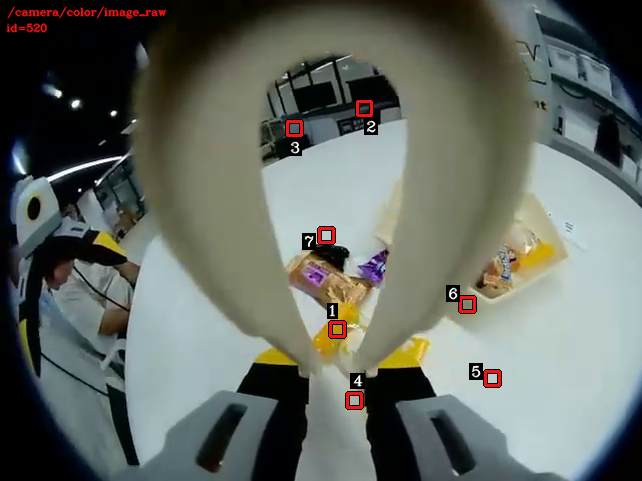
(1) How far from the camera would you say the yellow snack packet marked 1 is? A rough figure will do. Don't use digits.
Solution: one hundred forty millimetres
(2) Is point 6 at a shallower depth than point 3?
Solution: yes
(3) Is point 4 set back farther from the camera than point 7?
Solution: no
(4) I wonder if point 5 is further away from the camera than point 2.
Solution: no
